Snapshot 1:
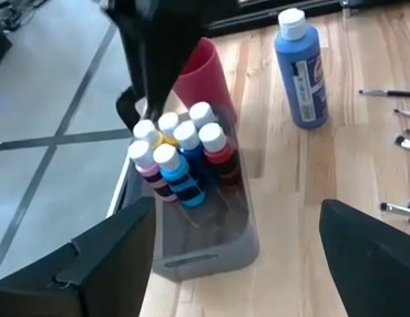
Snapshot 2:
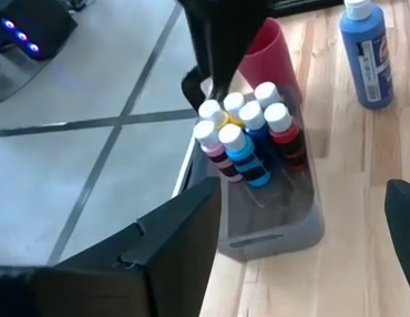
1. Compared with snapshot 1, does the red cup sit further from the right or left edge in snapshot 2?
Left.
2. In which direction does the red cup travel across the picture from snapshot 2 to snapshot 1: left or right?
Left.
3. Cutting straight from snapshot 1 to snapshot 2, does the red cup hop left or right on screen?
Right.
